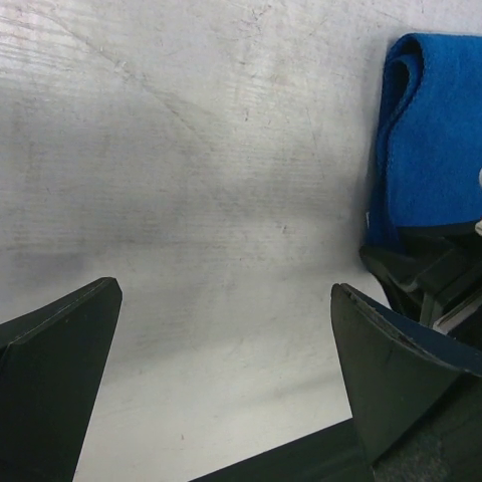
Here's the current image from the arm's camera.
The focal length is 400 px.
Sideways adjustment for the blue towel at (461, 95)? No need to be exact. From here, 16 cm right.
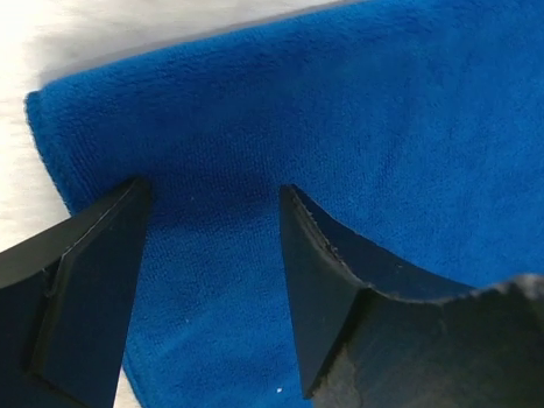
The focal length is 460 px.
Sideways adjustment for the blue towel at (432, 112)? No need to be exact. From here, 8 cm right.
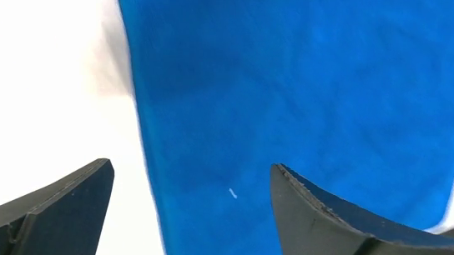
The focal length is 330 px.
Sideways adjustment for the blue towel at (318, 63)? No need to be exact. From here, 8 cm right.
